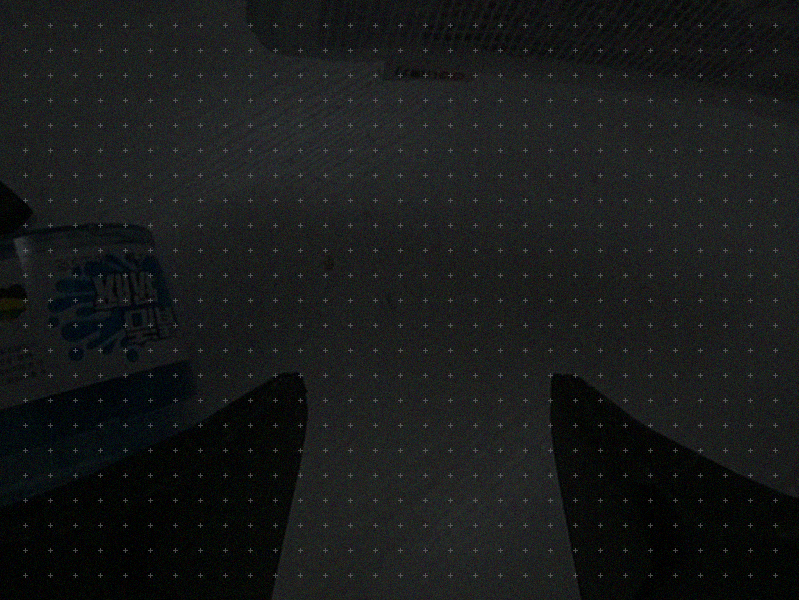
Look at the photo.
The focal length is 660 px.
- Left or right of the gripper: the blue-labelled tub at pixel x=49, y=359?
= left
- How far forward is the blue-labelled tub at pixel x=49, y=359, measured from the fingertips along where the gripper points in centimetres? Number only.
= 1.0
